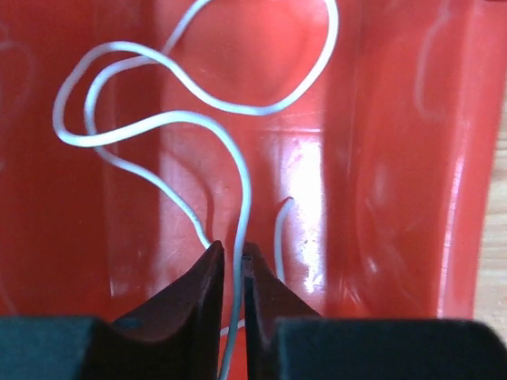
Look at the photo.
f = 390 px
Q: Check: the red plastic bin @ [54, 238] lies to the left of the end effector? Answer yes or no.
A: yes
